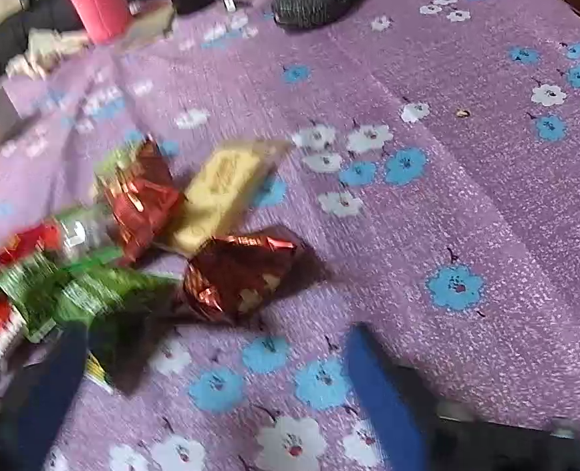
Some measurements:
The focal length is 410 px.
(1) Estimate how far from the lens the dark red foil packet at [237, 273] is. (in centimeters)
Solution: The depth is 16.0 centimeters.
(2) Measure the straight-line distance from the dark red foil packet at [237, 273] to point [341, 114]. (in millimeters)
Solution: Approximately 137 millimeters.
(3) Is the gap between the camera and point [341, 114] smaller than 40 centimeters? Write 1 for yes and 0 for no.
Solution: 1
